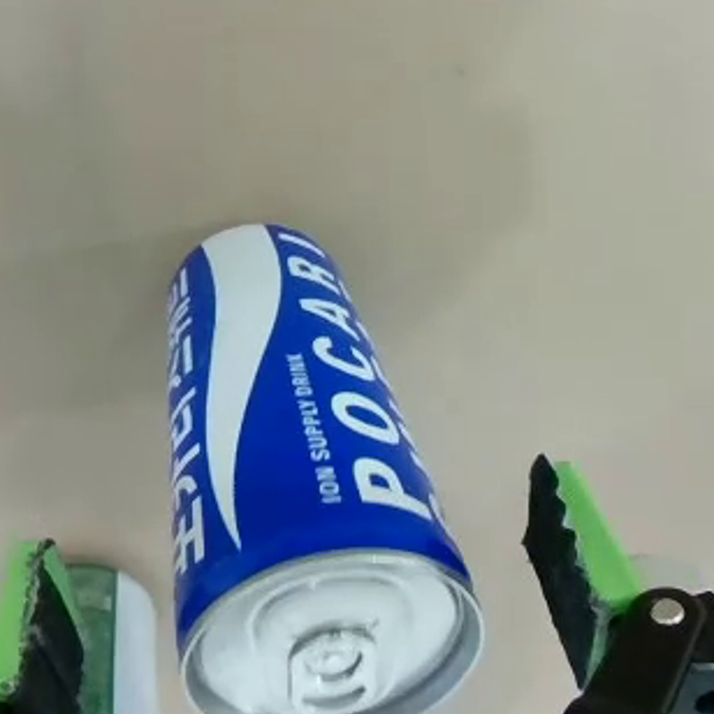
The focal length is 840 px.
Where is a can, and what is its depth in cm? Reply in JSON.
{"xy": [325, 608], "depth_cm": 12.3}
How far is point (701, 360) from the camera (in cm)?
27.3
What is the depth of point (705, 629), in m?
0.09
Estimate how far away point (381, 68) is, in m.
0.22
